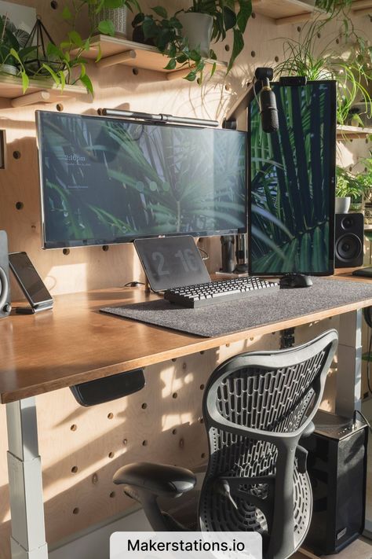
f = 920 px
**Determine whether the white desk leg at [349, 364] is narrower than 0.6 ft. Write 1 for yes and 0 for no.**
1

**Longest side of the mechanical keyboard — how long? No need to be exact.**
1 ft

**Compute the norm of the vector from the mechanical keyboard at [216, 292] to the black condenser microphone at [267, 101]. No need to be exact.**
2 ft

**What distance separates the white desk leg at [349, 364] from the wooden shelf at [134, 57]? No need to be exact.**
4 ft

